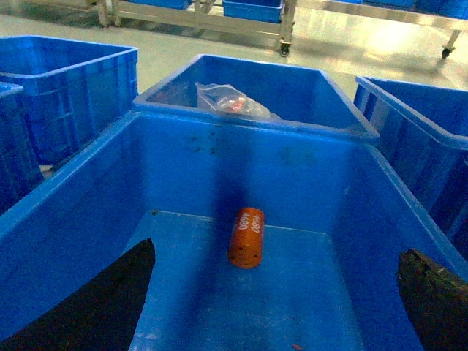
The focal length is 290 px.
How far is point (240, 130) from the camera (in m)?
0.40
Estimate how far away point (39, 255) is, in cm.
22.2
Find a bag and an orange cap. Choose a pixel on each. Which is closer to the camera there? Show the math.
Bag: pixel (230, 100), depth ≈ 63.4 cm
Orange cap: pixel (247, 235), depth ≈ 39.7 cm
Depths: 39.7 < 63.4
Closer to the camera: orange cap
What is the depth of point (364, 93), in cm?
76.2
